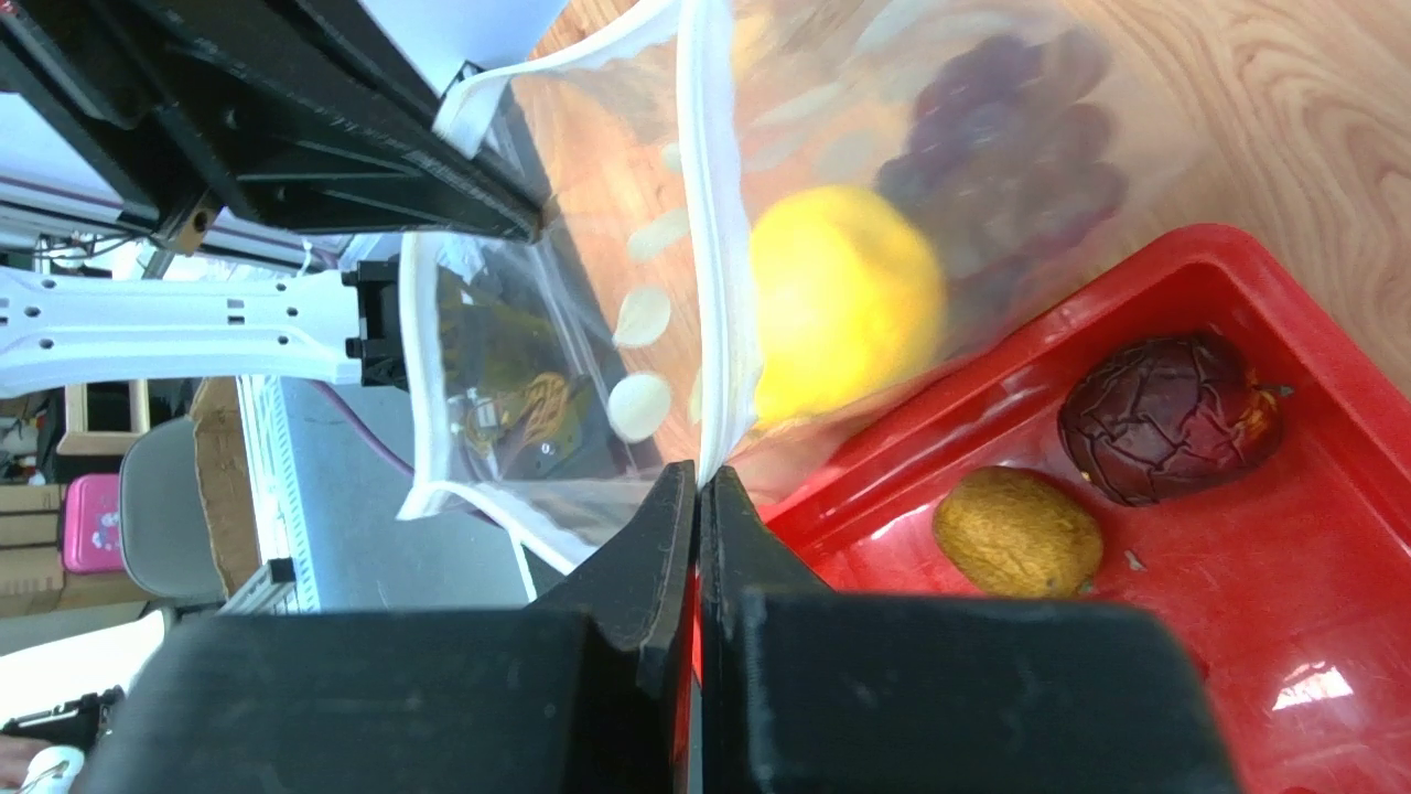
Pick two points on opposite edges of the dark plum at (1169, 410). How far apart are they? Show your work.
Actual span ≈ 5.9 cm
Opposite edges: (1145, 338), (1196, 491)
Span in pixels = √((1196 - 1145)² + (491 - 338)²) = 161 px
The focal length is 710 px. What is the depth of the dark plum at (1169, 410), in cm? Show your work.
Distance from the camera = focal length · actual span / span in pixels = 710 · 5.9 / 161 = 26.0 cm
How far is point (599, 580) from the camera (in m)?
0.084
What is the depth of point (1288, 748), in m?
0.271
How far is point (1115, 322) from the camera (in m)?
0.267
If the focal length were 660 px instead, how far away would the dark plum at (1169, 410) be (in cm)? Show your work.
Distance from the camera = focal length · actual span / span in pixels = 660 · 5.9 / 161 = 24.2 cm
